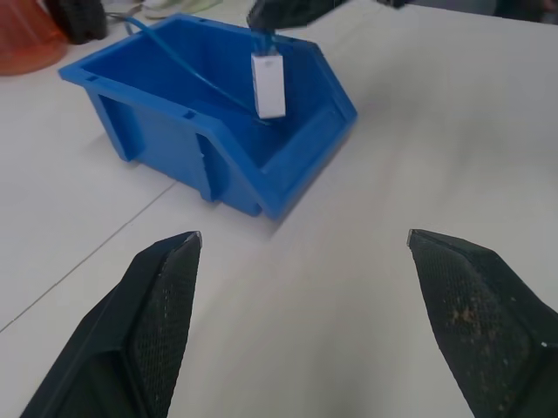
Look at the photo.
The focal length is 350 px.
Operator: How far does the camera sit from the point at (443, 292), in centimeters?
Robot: That's 8.4 centimeters.
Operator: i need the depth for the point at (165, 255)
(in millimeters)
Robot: Roughly 77 millimeters.
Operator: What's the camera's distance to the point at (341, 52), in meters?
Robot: It's about 0.439 meters away.
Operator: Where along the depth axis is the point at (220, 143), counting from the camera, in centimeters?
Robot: 20.6 centimeters or so.
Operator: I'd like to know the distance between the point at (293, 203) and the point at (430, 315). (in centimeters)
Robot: Close to 18.4 centimeters.
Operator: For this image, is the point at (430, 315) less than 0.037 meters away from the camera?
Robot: no
